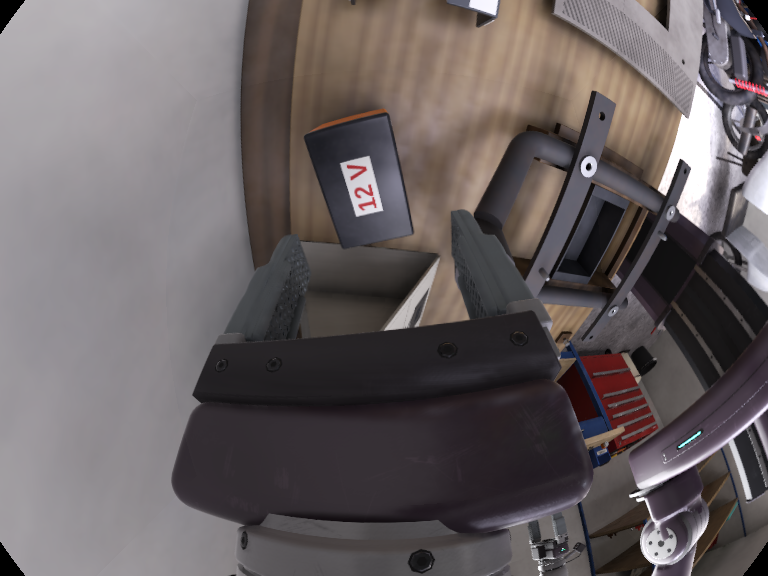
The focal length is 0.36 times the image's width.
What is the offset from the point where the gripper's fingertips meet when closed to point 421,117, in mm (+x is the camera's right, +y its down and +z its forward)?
(44, -155, 101)

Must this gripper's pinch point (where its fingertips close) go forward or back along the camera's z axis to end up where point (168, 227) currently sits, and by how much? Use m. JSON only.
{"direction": "forward", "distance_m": 0.026}

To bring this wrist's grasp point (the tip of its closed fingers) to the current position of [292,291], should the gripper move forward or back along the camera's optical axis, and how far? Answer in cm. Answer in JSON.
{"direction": "back", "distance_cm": 2.0}

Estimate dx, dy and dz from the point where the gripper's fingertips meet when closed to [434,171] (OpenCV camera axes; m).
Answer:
(0.062, -0.107, 0.141)

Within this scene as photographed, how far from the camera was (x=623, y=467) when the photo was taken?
4.690ft

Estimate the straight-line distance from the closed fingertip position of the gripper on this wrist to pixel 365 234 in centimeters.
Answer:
10.1

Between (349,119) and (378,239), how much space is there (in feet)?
0.37

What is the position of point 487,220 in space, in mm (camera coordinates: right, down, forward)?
(81, -53, 203)

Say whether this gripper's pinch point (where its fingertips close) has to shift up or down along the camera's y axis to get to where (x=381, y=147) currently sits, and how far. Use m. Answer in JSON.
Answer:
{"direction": "up", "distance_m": 0.085}

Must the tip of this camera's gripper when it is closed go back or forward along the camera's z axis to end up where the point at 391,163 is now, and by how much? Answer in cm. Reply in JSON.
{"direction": "forward", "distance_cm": 5.6}

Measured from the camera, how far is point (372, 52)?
8.11 inches

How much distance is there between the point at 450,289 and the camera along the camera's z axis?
40.5 cm

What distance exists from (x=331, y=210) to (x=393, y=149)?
0.07m

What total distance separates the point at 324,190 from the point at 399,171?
64 millimetres

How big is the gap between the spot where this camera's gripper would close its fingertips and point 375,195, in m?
0.09

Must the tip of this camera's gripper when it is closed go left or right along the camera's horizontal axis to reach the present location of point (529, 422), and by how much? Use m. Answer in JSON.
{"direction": "right", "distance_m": 0.032}

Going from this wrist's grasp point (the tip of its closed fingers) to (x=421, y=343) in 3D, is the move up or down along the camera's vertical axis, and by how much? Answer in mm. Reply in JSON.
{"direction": "down", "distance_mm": 38}

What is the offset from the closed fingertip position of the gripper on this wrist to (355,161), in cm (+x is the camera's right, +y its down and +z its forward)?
(-1.8, -7.6, 5.3)

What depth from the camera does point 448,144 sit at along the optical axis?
27.2cm

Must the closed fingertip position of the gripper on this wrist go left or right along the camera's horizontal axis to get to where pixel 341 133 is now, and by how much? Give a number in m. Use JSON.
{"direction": "left", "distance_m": 0.028}
